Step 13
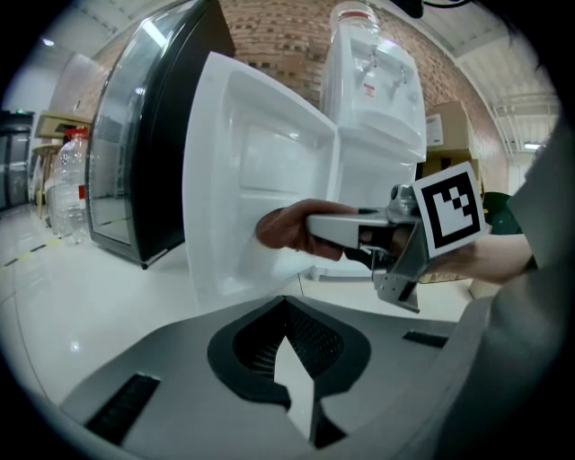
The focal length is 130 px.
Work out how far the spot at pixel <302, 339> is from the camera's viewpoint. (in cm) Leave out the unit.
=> 7.8
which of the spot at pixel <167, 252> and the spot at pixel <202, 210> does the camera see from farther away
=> spot at pixel <167, 252>
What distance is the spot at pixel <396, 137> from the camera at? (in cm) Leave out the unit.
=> 25.1
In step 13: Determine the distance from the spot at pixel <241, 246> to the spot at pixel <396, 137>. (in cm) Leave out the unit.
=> 44.7
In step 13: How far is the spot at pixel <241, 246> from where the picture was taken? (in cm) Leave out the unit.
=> 22.4
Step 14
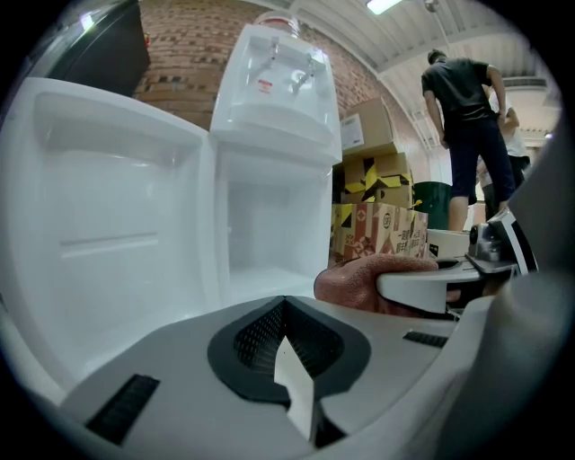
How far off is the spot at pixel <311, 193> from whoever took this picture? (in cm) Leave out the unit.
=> 37.3
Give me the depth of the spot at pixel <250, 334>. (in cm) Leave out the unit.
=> 6.3
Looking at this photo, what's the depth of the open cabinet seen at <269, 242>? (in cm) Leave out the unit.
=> 45.6
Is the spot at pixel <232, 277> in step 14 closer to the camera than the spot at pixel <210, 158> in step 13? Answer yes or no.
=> no
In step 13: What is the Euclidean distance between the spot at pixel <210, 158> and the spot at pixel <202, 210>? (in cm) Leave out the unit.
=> 5.9
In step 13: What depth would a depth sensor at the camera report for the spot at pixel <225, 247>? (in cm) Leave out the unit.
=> 19.5
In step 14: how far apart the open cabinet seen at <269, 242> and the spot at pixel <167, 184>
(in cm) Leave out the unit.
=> 33.8
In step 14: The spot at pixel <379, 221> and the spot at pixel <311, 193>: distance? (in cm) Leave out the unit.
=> 21.9
